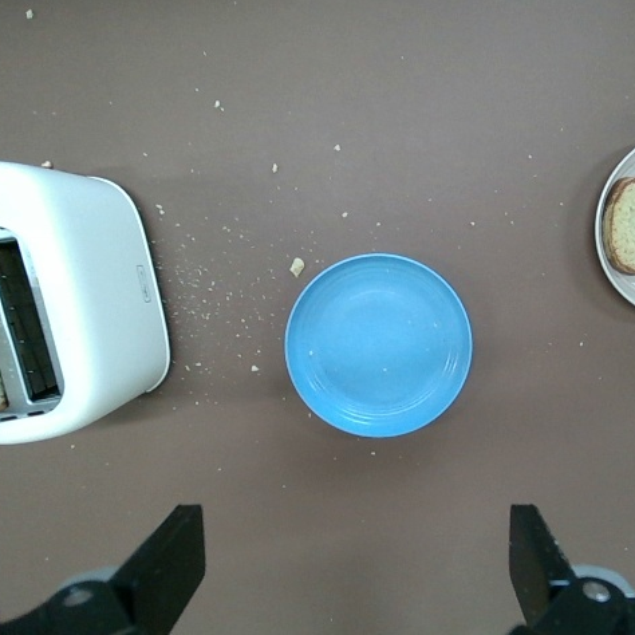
Since the blue plate at 379,346 won't move, the toaster at 52,240 must go to the right in the image to meet it.
Considering only the image's vertical axis, the way the toaster at 52,240 lies from the blue plate at 379,346 is up.
